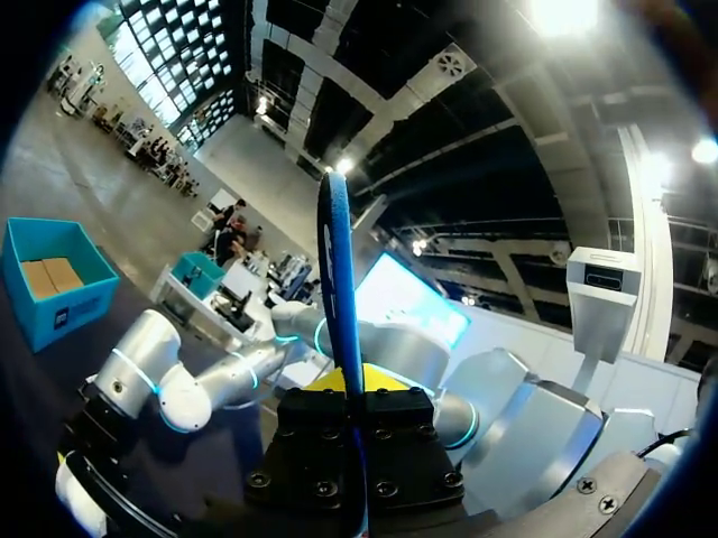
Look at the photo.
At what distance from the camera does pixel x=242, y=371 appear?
45.5 centimetres.

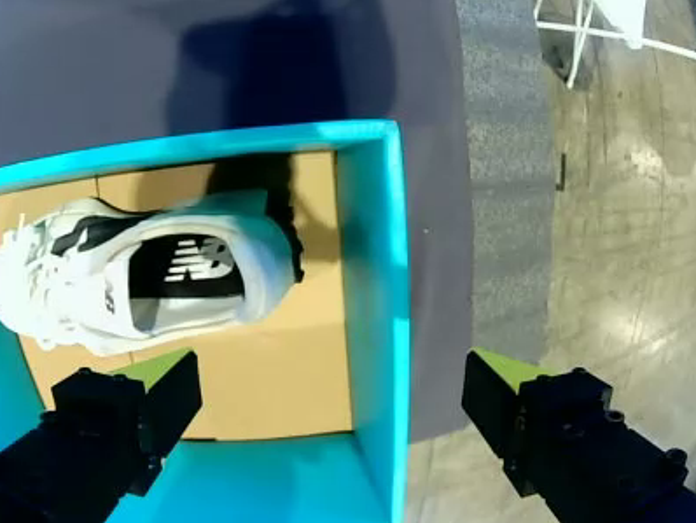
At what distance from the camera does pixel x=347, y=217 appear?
27.5 centimetres.

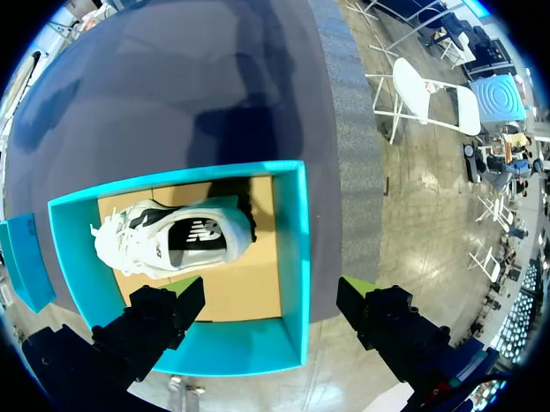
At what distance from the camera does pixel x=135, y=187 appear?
16.1 centimetres.

